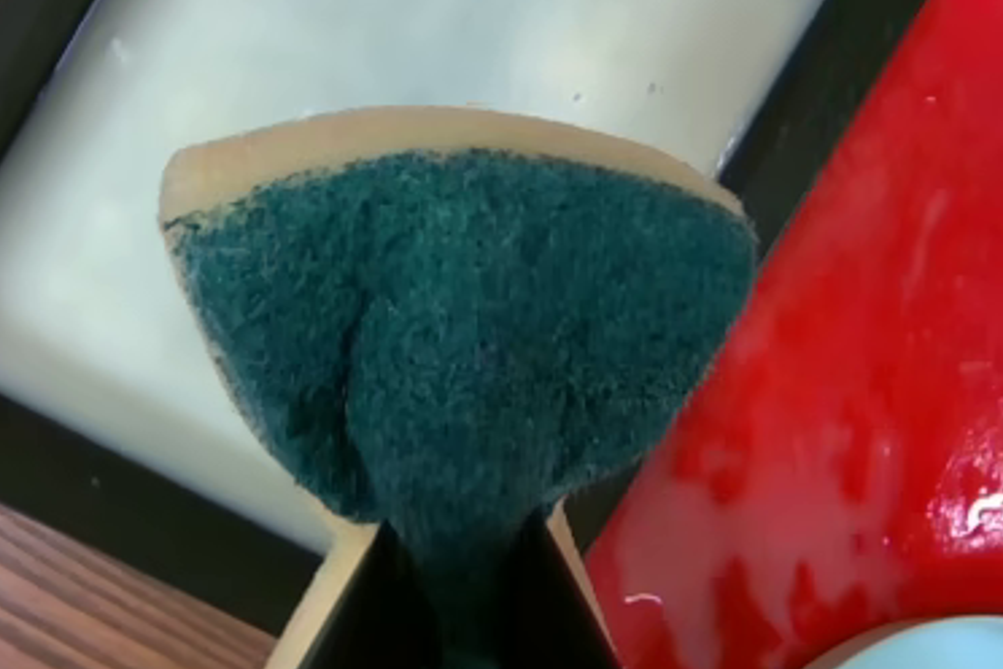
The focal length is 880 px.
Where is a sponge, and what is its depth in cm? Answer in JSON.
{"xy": [470, 271], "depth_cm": 7.6}
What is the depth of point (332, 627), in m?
0.07
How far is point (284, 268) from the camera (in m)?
0.07
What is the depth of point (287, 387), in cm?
7.8
